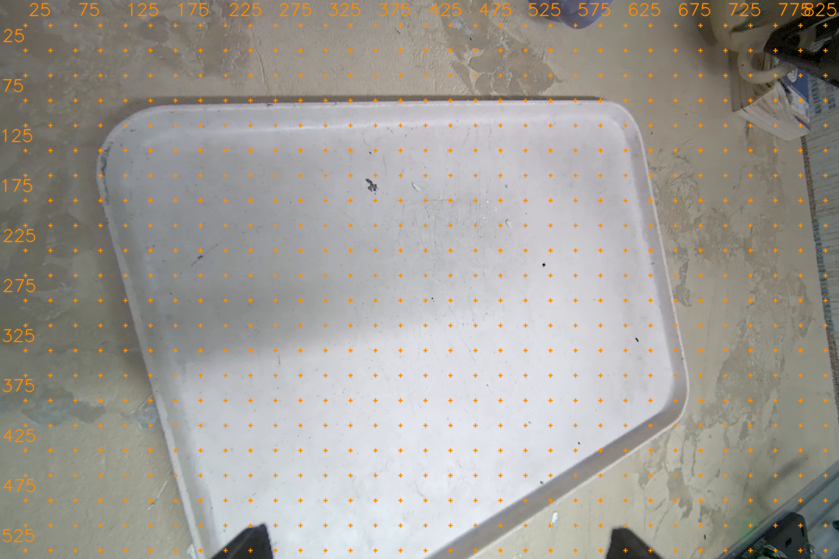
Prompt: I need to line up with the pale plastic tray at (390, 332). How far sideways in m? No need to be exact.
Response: I'd say 0.03 m left.

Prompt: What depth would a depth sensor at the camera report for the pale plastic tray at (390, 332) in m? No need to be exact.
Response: Somewhere near 0.22 m.

